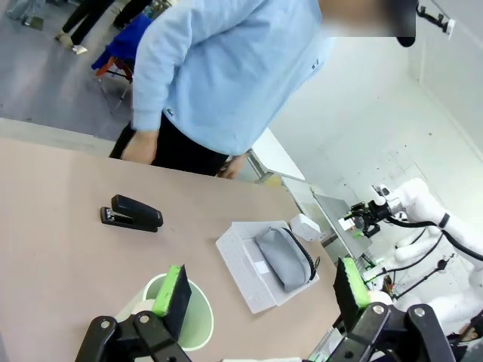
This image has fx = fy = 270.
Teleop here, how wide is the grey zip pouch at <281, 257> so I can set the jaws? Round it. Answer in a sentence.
The physical width of the grey zip pouch at <281, 257> comes out to 10 cm.
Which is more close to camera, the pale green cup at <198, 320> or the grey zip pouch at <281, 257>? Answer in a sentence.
Between the pale green cup at <198, 320> and the grey zip pouch at <281, 257>, the one more in the foreground is the pale green cup.
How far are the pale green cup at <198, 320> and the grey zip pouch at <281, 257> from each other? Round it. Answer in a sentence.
The distance of the pale green cup at <198, 320> from the grey zip pouch at <281, 257> is about 48 cm.
